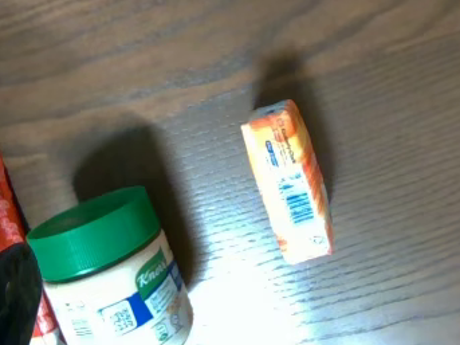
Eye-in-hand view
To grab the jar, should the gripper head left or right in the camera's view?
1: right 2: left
2
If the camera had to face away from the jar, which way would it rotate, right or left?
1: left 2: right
2
